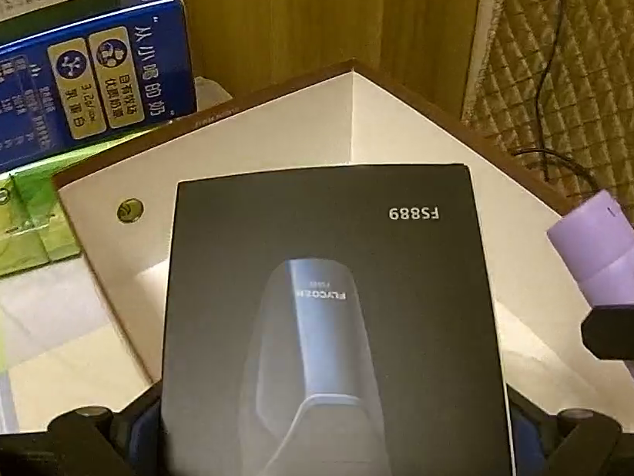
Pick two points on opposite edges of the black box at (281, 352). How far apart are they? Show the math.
True size ≈ 7.5 cm
Edge pixels: (163, 352), (498, 352)
Size in the image = 498 − 163 = 335 px
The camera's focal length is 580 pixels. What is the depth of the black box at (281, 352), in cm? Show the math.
Distance = focal length × true size / size in the image = 580 × 7.5 / 335 = 13.0 cm
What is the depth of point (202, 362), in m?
0.12
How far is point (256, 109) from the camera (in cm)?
40.4
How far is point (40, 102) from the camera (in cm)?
34.8
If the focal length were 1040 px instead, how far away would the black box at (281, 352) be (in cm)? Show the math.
Distance = focal length × true size / size in the image = 1040 × 7.5 / 335 = 23.3 cm
